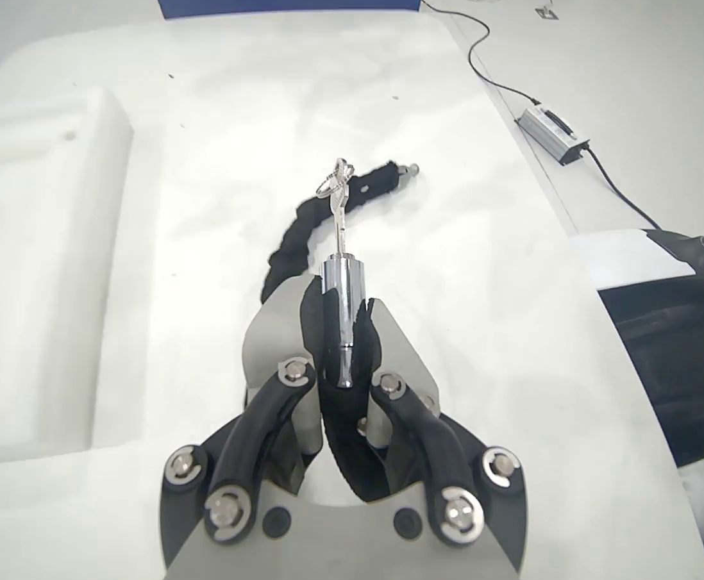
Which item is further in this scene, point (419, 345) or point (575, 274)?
point (575, 274)

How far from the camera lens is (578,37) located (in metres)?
1.701

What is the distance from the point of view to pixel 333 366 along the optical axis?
0.106m

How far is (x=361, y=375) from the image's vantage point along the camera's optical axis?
0.105 meters

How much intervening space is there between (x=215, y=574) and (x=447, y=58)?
1.655 ft

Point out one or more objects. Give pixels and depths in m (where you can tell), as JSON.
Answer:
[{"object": "white tabletop", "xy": [467, 283], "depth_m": 0.244}, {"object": "small silver key", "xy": [340, 219]}, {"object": "chrome cylindrical lock", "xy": [338, 277], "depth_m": 0.120}]

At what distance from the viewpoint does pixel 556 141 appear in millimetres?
1181

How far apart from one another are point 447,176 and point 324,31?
283 millimetres

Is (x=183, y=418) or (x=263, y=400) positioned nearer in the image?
(x=263, y=400)

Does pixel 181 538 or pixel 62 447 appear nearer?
pixel 181 538

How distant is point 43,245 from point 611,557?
41.5 centimetres

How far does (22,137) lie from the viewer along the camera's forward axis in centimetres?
24.5

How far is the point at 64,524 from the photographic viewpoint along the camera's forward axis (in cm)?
15.4

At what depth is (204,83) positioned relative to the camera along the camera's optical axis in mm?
340

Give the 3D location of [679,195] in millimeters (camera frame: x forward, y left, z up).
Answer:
(1195, -1343, 391)

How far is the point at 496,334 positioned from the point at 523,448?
7.8 centimetres

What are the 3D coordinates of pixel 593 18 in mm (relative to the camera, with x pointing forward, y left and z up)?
(1847, -1526, 1718)

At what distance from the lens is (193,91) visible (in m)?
0.332
